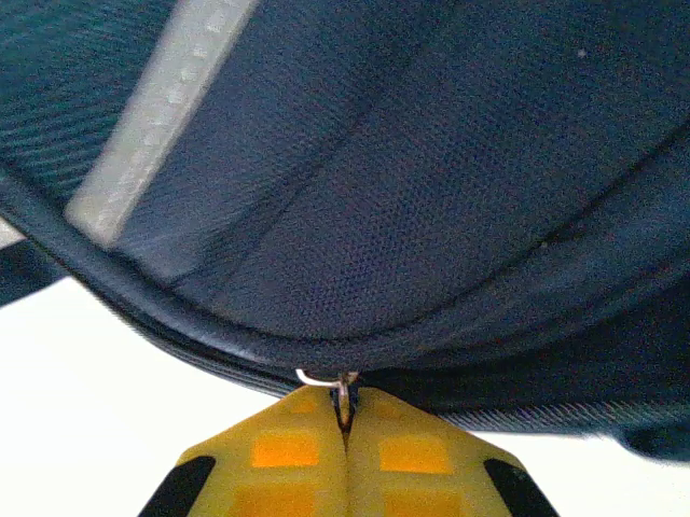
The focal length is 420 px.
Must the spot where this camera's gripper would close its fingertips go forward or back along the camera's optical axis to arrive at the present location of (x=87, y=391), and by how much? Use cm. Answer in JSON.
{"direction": "forward", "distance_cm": 11.6}

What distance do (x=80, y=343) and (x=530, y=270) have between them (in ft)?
0.672

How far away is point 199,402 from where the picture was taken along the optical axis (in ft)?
0.641

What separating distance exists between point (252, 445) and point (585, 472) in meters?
0.155

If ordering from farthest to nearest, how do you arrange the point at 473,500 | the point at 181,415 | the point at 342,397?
the point at 181,415
the point at 342,397
the point at 473,500

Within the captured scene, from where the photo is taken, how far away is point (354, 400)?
0.273 ft

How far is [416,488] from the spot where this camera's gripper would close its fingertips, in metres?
0.037

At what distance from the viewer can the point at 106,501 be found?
231mm

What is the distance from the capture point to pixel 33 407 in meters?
0.223

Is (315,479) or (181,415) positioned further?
(181,415)

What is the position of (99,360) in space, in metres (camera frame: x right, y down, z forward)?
(-0.117, 0.050, 0.202)

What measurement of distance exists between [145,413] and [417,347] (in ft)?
0.563

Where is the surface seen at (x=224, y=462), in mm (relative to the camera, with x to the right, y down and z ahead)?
(-17, 30, 61)

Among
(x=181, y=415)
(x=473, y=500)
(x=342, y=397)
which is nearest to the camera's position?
(x=473, y=500)

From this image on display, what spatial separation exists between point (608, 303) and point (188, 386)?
0.173 m

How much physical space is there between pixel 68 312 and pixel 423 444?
19.3cm

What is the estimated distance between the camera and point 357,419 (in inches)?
2.98

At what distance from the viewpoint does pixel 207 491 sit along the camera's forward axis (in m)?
0.055

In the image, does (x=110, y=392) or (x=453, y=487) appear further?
(x=110, y=392)

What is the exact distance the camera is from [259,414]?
0.252ft

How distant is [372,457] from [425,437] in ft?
0.037

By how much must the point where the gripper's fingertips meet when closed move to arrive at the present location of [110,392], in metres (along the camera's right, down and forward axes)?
(-0.116, 0.033, 0.113)

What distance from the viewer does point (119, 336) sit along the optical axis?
0.195 m

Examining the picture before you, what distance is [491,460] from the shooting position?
6.2 centimetres

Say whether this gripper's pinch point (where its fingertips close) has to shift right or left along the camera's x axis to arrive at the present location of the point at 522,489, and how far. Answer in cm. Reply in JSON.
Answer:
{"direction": "right", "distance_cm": 2.2}

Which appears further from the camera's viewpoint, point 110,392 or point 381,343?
point 110,392

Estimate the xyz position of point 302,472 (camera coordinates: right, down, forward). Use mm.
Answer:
(-6, 31, 60)
